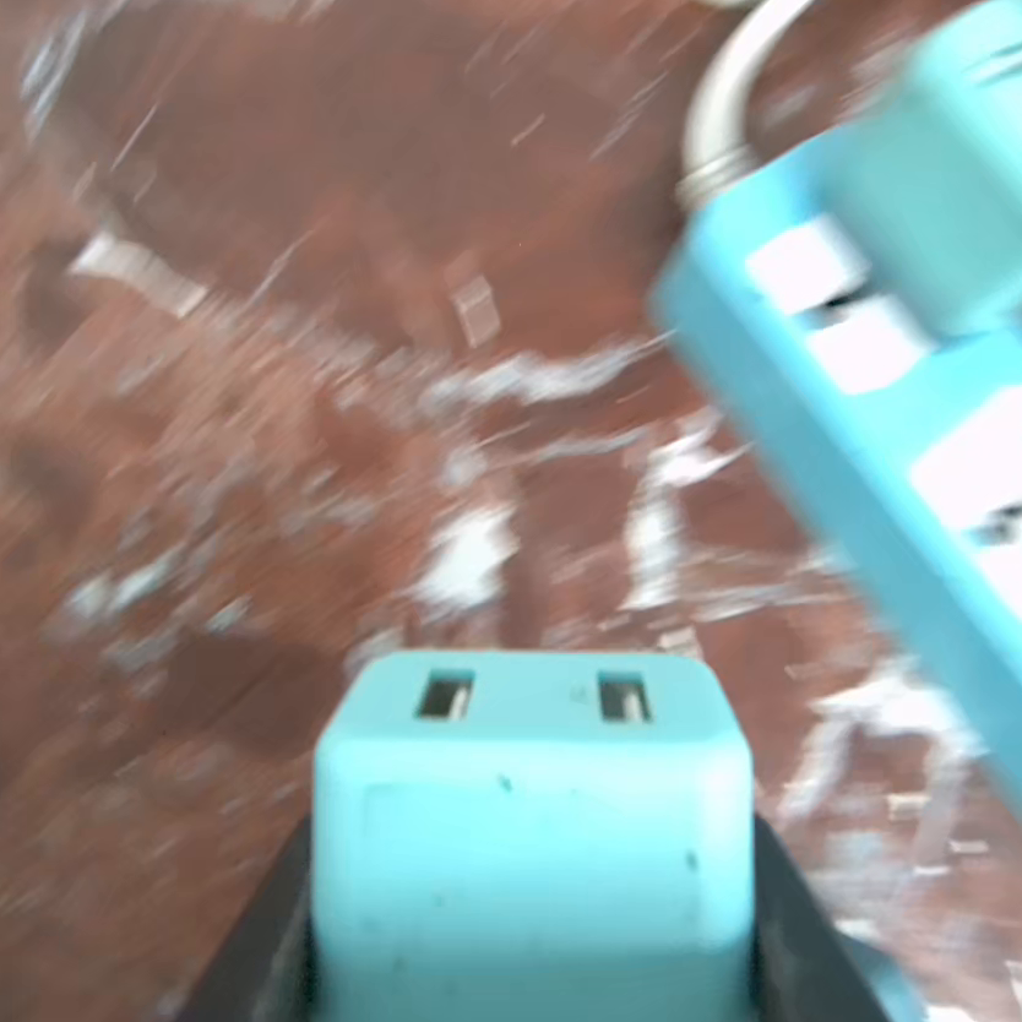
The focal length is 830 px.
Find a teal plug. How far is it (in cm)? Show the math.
Position in the image: (528, 787)
Edge pixels: (311, 892), (753, 892)
Span in pixels = 753 - 311 = 442 px
True span: about 3.9 cm
Distance = focal length * true span / span in pixels = 830 * 3.9 / 442 = 7.3 cm
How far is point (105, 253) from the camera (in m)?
0.187
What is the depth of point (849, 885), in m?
0.164
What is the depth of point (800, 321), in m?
0.172
